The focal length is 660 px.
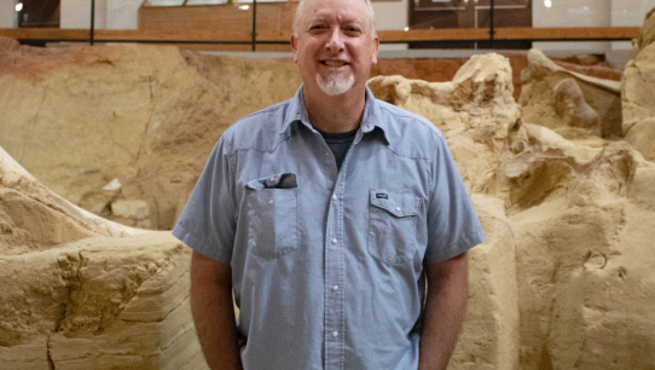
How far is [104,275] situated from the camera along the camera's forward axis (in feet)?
8.27

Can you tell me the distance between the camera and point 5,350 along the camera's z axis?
2470 millimetres

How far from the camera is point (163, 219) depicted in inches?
319

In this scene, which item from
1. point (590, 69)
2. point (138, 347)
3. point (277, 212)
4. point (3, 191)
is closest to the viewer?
point (277, 212)

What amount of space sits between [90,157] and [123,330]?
6341 millimetres

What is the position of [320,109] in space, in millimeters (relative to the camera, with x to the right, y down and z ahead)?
(-19, -215, 1866)

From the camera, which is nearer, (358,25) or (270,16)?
(358,25)

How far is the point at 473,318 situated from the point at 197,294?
1.22 metres

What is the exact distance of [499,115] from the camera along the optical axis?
145 inches

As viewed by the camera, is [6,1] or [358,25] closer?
[358,25]

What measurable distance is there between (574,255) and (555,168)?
486mm

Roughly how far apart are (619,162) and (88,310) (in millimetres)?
2370

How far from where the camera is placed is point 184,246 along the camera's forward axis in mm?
2630

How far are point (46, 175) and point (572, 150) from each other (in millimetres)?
6748

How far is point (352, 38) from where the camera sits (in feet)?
5.87

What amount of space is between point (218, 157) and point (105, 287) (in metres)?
0.95

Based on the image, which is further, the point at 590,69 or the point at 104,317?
the point at 590,69

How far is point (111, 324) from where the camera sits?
2.49 m

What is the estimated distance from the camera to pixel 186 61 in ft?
29.0

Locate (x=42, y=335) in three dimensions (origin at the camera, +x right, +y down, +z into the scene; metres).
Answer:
(-1.06, 0.56, 2.50)

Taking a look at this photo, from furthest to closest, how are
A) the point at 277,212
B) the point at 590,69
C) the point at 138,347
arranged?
the point at 590,69 > the point at 138,347 > the point at 277,212

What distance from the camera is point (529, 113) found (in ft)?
21.5

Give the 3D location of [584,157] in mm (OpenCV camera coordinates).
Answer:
(1420, -153, 3664)
